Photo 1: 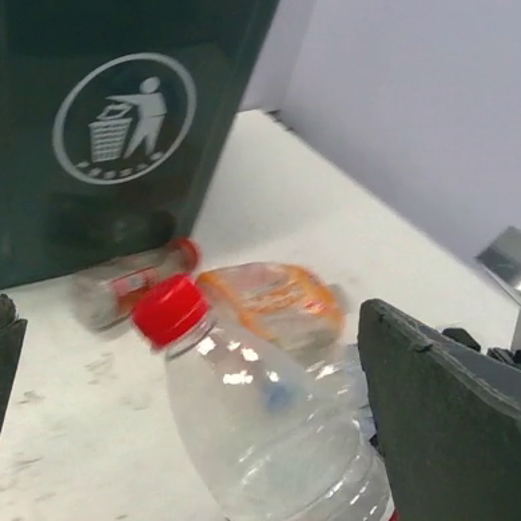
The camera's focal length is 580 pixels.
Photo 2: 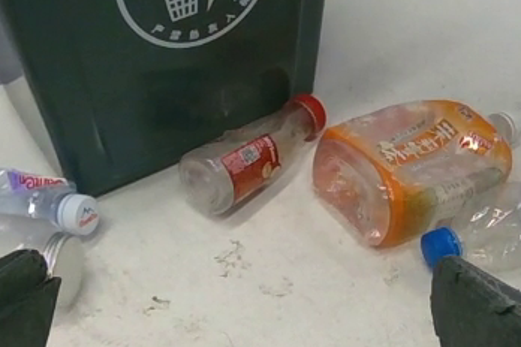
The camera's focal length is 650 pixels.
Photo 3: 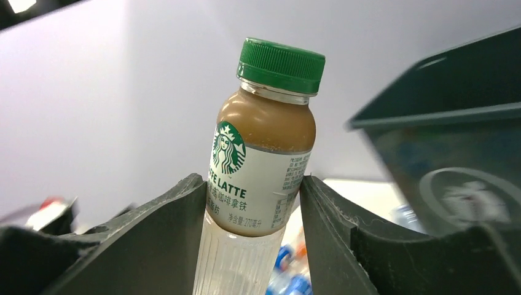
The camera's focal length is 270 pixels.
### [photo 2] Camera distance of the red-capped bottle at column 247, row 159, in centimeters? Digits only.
52.1

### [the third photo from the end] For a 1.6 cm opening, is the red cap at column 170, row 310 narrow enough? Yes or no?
no

